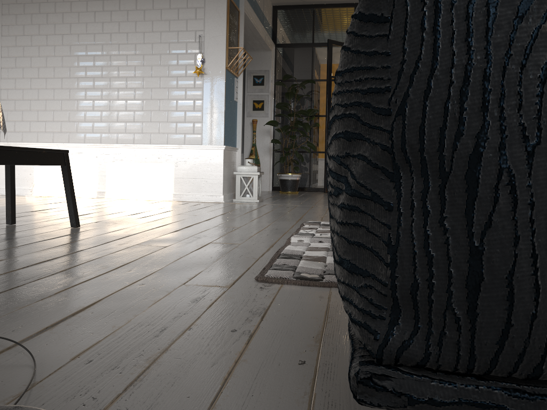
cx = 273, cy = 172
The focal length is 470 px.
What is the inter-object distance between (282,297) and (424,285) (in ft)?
3.40

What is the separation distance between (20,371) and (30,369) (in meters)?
0.02

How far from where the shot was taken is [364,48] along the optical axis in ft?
1.46

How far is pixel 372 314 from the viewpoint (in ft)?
1.41

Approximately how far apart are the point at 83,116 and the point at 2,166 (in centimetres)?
115

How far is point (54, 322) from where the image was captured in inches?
44.5

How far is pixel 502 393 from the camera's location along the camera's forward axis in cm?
38

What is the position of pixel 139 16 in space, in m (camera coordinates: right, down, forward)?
(-1.44, -1.68, 5.06)

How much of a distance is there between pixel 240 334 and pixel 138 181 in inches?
168

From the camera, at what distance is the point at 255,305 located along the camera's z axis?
1.31 m

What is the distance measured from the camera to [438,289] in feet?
1.28

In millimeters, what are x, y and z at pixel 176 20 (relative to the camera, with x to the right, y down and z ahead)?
(-1031, -1616, 4997)

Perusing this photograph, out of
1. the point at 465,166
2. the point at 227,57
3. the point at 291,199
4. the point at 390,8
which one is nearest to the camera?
the point at 465,166

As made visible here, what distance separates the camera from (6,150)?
2.26 m

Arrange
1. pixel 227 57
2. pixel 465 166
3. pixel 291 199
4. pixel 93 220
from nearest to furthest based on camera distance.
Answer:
pixel 465 166 → pixel 93 220 → pixel 227 57 → pixel 291 199

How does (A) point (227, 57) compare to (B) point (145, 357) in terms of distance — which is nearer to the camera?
(B) point (145, 357)

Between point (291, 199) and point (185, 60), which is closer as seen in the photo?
point (185, 60)

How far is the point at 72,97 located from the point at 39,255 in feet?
12.1

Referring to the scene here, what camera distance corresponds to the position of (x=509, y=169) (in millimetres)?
363

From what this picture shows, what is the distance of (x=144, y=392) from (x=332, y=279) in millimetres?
870

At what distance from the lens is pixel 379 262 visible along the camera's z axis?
44 cm

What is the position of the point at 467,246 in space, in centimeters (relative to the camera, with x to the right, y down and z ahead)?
(15, 6, 38)

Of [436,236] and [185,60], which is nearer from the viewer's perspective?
[436,236]
